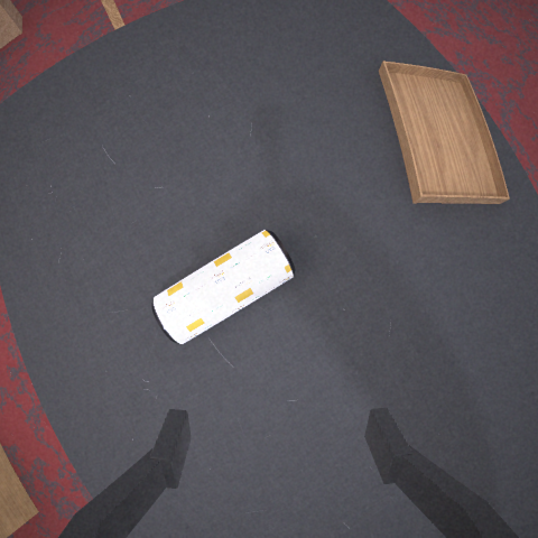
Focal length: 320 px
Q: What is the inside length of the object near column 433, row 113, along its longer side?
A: approximately 8 inches
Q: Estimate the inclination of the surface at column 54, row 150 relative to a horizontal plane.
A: approximately 0 deg
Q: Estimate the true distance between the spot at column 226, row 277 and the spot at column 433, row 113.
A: approximately 14 inches
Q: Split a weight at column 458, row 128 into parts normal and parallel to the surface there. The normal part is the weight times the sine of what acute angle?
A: approximately 90 deg
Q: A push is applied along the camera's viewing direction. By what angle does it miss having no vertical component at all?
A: approximately 82 deg
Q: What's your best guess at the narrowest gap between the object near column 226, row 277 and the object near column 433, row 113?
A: approximately 7 inches
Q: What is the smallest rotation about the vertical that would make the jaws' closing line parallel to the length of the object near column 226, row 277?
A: approximately 32 deg
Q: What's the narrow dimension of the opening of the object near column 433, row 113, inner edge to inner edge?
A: approximately 5 inches
